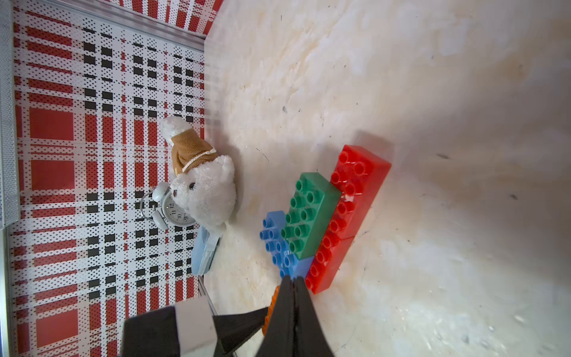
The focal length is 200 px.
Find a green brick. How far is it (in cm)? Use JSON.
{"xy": [314, 201], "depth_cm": 15.0}
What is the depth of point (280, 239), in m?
0.196
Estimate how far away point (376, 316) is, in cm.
15.6
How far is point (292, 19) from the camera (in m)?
0.242
